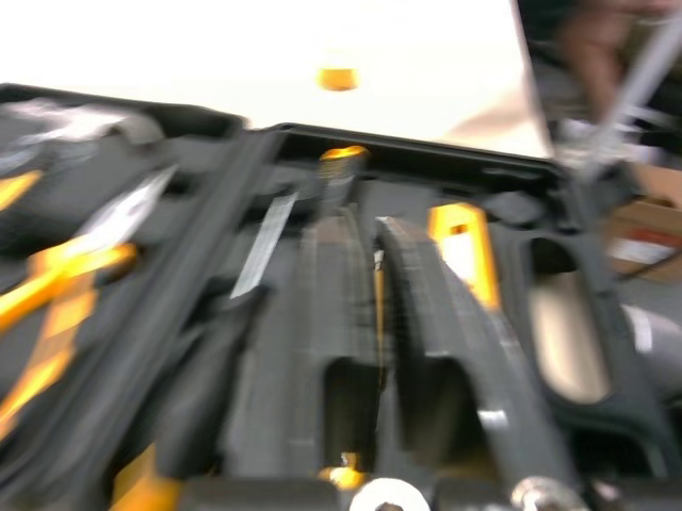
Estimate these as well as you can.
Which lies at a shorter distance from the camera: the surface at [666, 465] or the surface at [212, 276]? The surface at [666, 465]
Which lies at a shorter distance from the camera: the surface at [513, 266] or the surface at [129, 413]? The surface at [129, 413]
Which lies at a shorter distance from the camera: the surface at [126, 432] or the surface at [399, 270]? The surface at [399, 270]
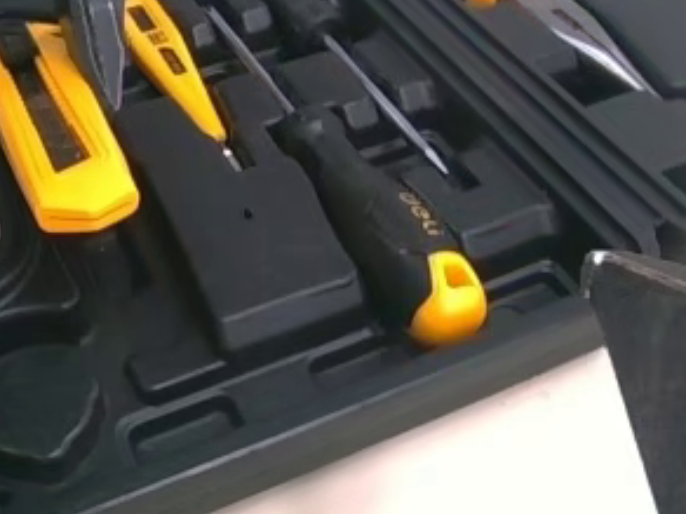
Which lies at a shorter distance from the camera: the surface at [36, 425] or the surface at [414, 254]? The surface at [36, 425]
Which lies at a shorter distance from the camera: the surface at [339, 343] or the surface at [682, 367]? The surface at [682, 367]
